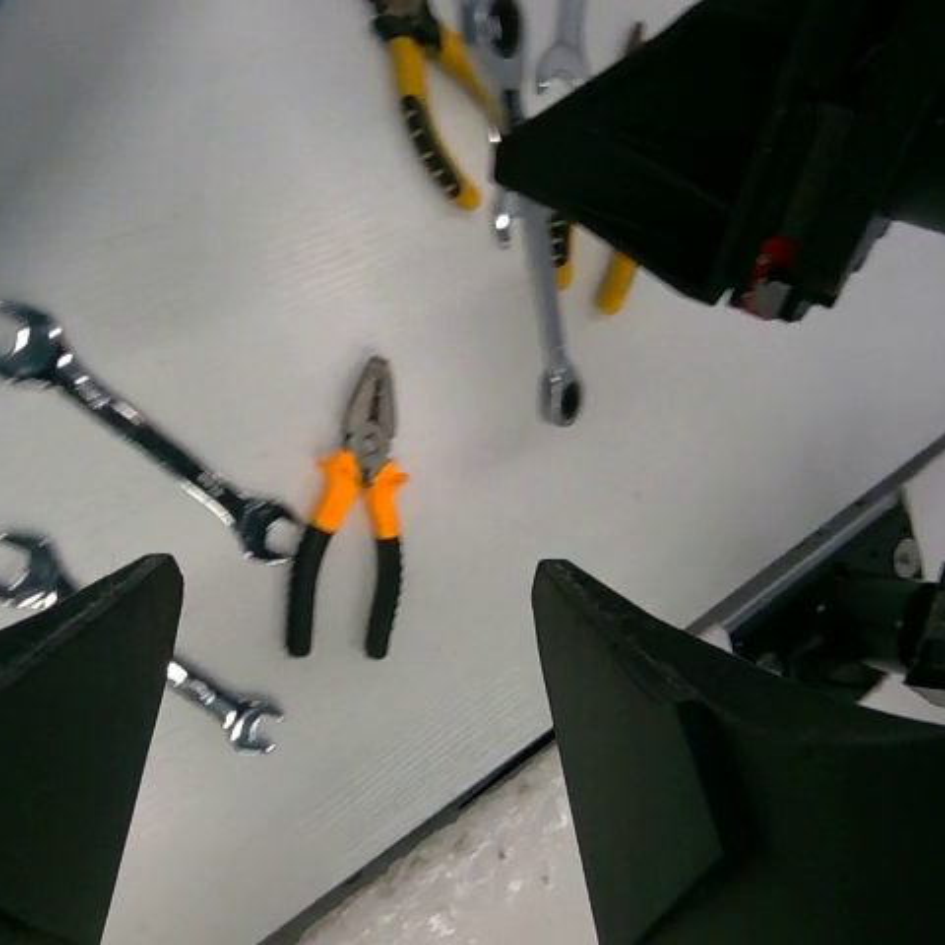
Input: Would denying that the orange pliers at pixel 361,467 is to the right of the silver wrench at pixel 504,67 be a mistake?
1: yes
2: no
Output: 2
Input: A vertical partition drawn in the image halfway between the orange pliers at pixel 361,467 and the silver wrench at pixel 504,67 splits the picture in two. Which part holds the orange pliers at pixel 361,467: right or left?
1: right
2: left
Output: 2
